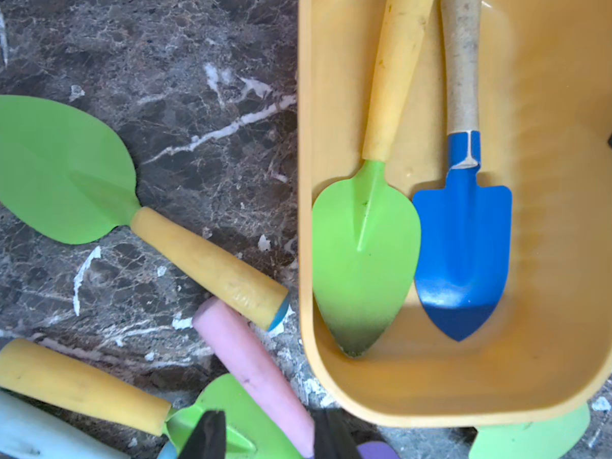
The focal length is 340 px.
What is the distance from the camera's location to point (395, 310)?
219mm

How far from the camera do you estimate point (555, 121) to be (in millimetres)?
208

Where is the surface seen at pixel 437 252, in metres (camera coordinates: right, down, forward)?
(0.082, 0.014, 0.230)

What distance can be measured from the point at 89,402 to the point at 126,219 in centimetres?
9.8

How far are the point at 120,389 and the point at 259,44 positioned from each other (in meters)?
0.213

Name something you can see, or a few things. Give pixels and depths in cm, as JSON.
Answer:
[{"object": "blue shovel", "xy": [461, 247], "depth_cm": 23.0}, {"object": "green shovel", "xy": [365, 247], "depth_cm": 22.2}, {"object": "leaf-bladed shovel", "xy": [46, 169], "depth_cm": 18.6}]

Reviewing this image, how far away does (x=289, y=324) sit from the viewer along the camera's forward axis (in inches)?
8.82

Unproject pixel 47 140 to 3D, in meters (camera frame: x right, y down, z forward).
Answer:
(-0.152, -0.049, 0.185)

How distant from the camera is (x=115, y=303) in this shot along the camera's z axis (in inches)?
8.01

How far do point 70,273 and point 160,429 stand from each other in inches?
4.09

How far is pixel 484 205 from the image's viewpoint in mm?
230

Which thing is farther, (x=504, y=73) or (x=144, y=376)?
(x=504, y=73)

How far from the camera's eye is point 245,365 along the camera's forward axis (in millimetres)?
192

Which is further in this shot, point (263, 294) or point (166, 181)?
point (166, 181)

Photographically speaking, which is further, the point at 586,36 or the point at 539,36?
the point at 539,36

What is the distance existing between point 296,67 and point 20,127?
16.8 centimetres

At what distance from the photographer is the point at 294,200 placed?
224 mm

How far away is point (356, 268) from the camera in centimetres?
22.0
